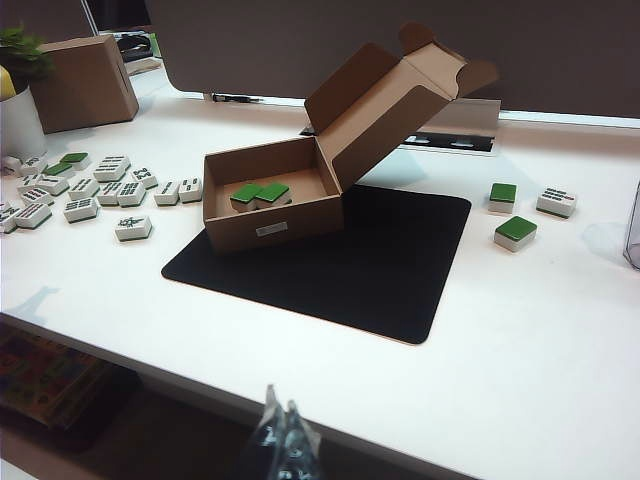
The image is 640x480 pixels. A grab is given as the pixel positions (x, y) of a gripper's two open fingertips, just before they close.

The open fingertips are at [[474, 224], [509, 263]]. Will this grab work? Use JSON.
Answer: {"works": false, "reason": "slips"}

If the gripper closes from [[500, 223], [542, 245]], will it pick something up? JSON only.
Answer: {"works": true}

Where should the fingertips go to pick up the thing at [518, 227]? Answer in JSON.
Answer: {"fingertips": [[498, 219], [533, 257]]}

